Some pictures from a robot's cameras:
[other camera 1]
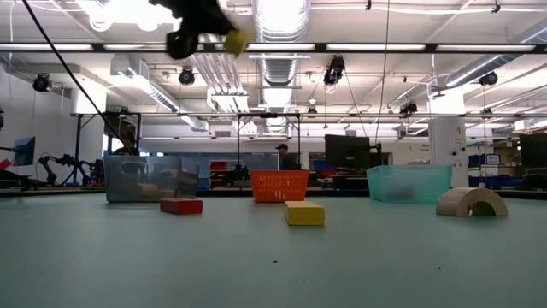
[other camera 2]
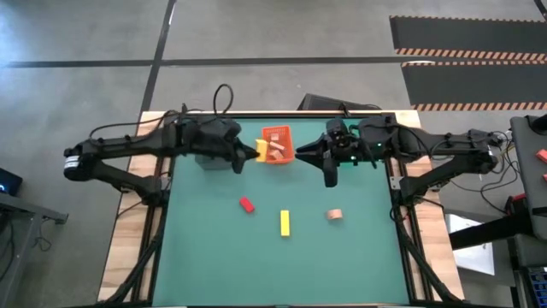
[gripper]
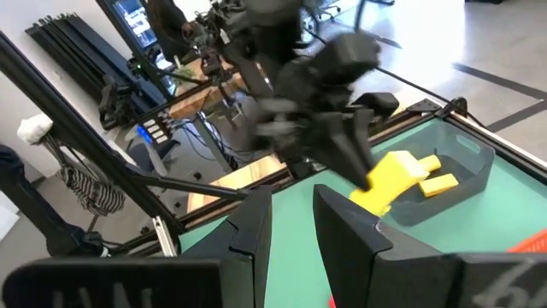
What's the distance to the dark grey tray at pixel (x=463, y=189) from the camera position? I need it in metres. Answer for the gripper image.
Looks like 0.48 meters.
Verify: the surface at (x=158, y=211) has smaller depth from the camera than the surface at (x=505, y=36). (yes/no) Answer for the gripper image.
yes
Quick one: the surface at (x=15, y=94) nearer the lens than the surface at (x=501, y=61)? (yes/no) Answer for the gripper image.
no
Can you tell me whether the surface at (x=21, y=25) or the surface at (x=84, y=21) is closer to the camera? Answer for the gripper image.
Looks like the surface at (x=21, y=25).
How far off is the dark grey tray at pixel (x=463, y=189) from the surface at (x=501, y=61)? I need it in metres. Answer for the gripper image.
My estimate is 2.27 meters.
